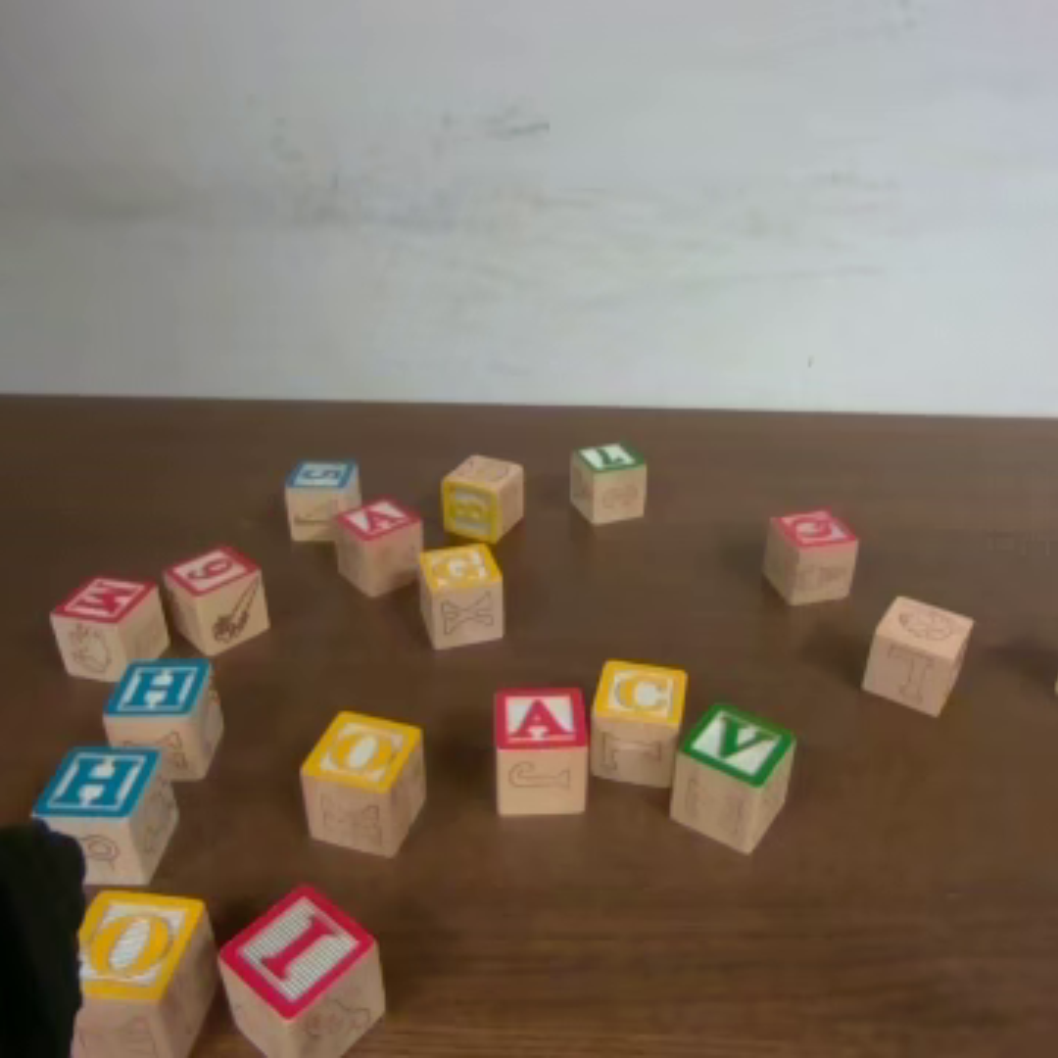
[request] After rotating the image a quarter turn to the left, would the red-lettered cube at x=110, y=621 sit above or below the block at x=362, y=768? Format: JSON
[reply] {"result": "below"}
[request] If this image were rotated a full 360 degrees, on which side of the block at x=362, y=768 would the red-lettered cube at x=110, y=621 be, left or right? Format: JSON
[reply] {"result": "left"}
